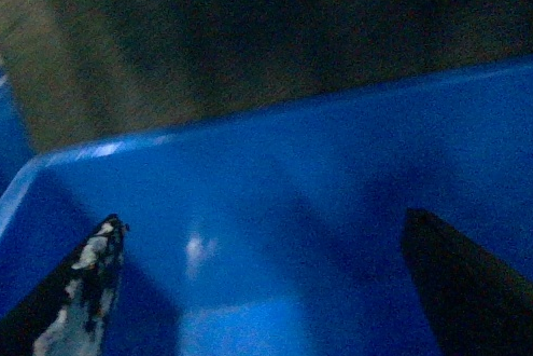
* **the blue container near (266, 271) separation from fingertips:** 26 cm
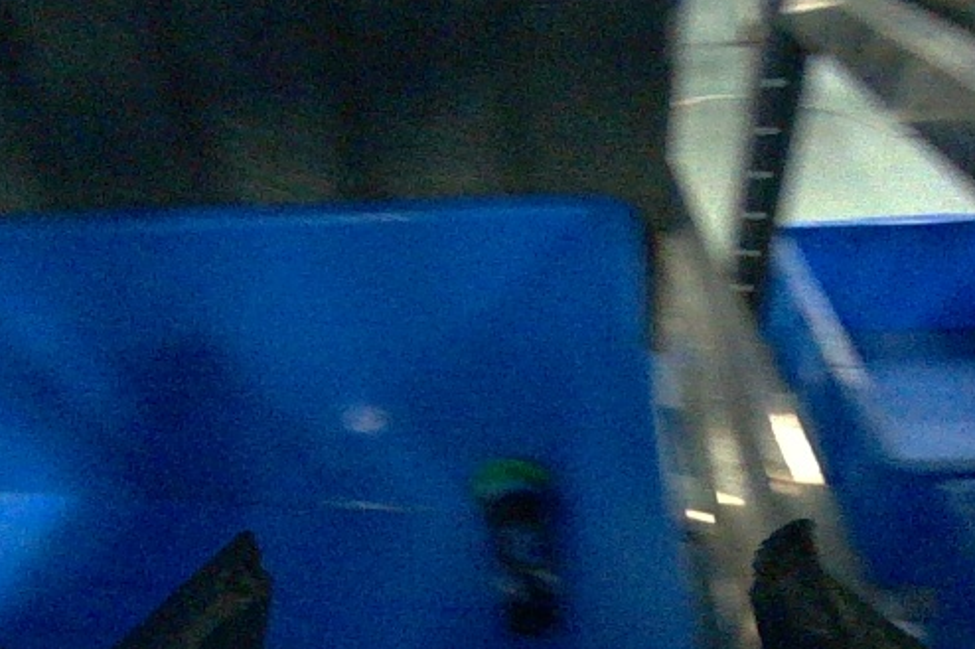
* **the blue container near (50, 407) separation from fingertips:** 38 cm
